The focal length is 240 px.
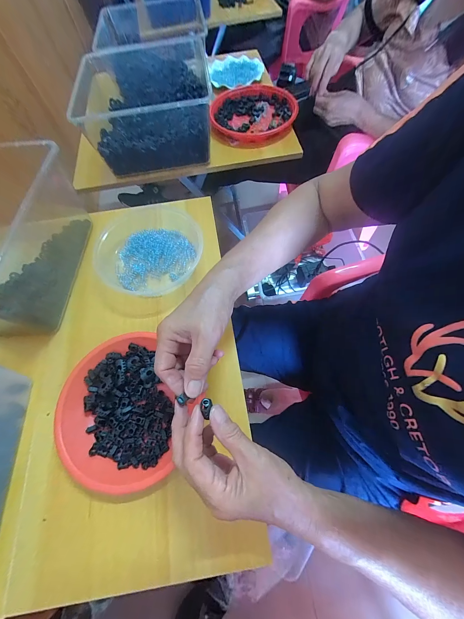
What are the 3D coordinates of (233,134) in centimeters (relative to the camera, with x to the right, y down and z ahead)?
(0.5, -45.9, 62.6)

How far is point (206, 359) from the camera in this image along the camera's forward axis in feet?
0.770

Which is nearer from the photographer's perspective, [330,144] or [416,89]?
[416,89]

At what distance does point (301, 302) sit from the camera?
20.37 inches

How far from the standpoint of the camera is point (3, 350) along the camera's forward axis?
394 millimetres

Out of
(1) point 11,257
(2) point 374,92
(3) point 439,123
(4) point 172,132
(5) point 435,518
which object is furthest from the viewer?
(2) point 374,92

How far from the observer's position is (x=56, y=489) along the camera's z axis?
30.8cm

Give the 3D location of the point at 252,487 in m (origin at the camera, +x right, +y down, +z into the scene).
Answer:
(0.018, 0.153, 0.205)

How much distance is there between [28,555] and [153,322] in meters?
0.308

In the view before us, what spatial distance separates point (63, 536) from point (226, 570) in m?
0.195

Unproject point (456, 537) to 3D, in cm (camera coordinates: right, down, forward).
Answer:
(23.2, 23.6, 24.7)

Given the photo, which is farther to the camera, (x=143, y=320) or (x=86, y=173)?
(x=86, y=173)

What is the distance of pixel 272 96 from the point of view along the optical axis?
0.693 m

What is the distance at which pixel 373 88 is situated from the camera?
2.000ft

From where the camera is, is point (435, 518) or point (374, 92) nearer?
point (435, 518)

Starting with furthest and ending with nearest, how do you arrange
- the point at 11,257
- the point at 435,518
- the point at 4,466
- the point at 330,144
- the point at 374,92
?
the point at 330,144
the point at 374,92
the point at 11,257
the point at 435,518
the point at 4,466

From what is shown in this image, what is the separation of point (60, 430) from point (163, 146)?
0.599 m

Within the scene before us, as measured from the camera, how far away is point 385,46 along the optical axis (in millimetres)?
606

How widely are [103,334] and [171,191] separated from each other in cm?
76.8

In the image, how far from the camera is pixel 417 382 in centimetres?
21.2

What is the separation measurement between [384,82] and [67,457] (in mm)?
1009

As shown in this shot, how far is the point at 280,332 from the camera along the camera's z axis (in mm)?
476

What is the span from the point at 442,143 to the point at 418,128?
33 mm
